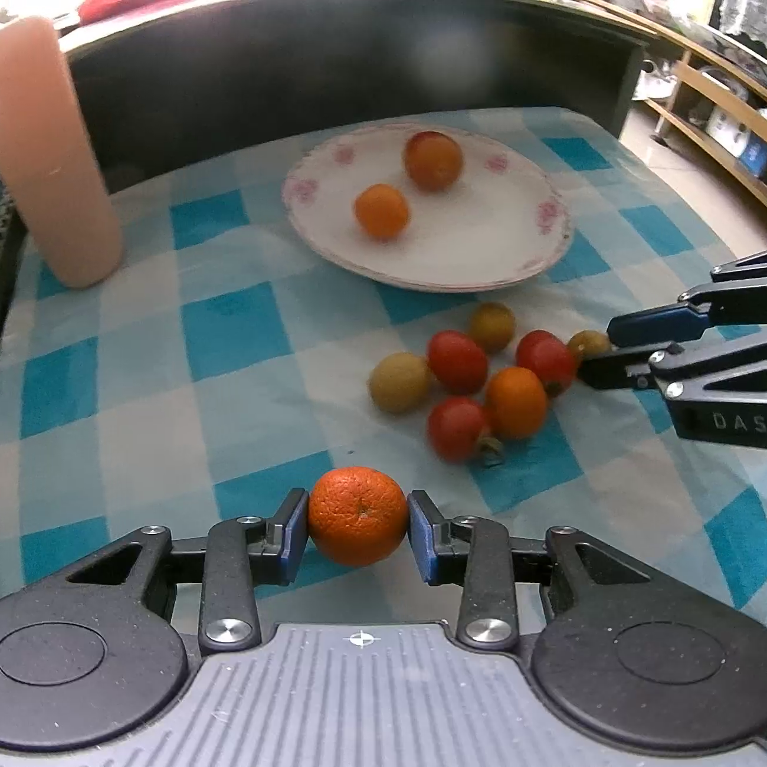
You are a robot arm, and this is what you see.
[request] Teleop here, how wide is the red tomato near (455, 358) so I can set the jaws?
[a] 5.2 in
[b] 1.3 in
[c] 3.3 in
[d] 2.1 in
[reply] [b] 1.3 in
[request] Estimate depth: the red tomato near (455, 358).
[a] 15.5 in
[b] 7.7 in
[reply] [b] 7.7 in
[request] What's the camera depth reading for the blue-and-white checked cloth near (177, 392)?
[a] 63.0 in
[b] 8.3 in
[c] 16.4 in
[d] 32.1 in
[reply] [b] 8.3 in
